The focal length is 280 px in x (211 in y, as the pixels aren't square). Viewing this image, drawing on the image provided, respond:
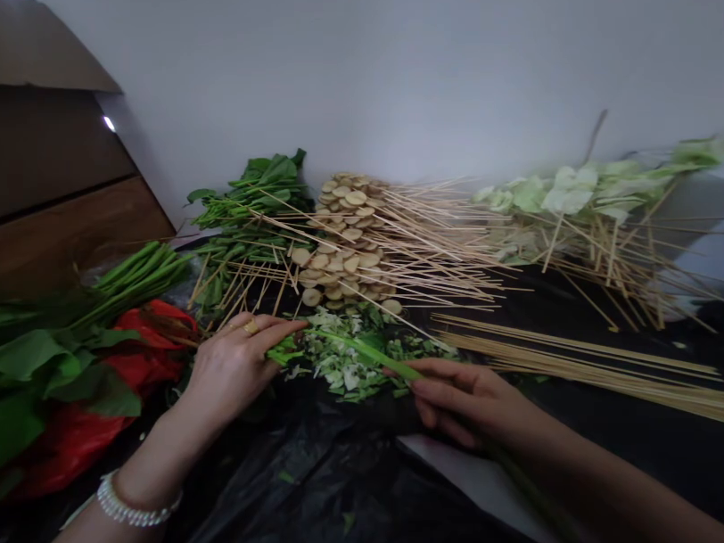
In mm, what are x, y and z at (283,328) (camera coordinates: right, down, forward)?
(-77, 72, 269)

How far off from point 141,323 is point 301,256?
24.0cm

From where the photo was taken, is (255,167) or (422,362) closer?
(422,362)

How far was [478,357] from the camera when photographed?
367 millimetres

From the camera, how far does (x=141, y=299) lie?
15.46 inches

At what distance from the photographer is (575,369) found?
35.9 cm

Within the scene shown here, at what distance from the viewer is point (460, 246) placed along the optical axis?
40.7 cm

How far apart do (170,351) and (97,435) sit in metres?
0.109

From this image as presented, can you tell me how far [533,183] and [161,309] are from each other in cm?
61.9

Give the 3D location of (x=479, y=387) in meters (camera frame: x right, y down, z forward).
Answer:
(0.095, 0.125, 0.250)

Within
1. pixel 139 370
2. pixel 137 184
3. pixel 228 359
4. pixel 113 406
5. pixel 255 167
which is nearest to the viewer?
pixel 228 359

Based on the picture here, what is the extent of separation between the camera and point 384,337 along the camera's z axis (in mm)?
384

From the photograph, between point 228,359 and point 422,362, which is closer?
point 228,359

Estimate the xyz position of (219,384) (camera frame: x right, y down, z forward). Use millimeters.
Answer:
(-116, 121, 223)

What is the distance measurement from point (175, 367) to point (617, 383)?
0.492m

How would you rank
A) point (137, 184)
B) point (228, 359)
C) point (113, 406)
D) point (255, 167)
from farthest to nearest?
point (137, 184)
point (255, 167)
point (113, 406)
point (228, 359)

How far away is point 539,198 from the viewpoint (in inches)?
17.91

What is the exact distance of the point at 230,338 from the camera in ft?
0.775

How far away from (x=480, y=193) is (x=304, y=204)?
1.079 feet

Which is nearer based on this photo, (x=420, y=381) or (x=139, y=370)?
(x=420, y=381)

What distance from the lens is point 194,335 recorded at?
0.345 m

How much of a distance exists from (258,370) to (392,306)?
24.1 centimetres

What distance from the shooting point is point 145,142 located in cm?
48.9
